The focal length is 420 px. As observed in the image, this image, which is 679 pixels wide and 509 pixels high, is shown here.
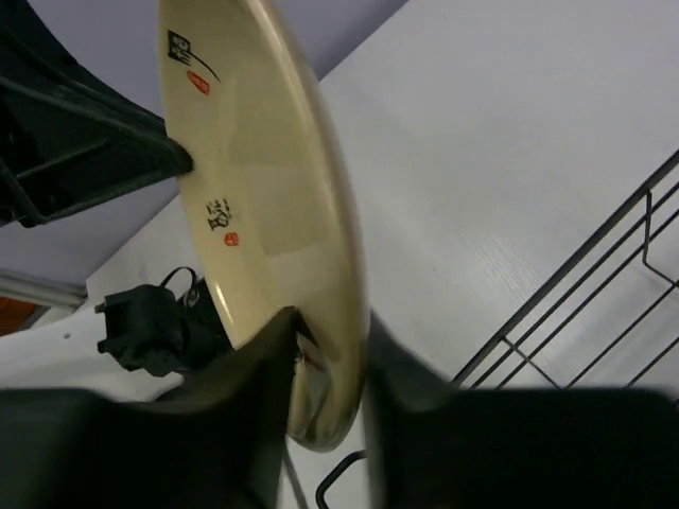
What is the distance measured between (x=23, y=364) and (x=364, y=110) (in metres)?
0.475

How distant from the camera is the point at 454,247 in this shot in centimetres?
43.0

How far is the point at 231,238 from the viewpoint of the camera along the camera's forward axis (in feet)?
0.607

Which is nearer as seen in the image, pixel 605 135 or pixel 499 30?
pixel 605 135

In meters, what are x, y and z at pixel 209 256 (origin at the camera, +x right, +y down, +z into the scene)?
(-0.063, -0.001, 0.198)

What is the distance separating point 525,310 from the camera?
23.9 cm

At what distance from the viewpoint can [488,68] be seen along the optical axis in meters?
0.477

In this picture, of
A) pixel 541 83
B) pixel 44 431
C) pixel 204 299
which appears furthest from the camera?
pixel 204 299

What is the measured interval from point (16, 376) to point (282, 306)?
0.392 meters

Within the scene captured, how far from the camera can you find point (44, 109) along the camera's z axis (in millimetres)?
180

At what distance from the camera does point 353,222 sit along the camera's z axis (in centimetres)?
9.3

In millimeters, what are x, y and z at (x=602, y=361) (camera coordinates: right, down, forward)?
(211, 84, 336)

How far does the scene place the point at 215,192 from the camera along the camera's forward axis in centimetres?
18.2

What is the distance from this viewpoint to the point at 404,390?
7.4 centimetres

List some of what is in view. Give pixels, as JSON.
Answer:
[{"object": "cream plate", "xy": [265, 159]}]

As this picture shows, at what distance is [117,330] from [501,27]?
544 millimetres

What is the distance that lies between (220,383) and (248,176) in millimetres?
93

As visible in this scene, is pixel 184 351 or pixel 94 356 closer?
pixel 94 356
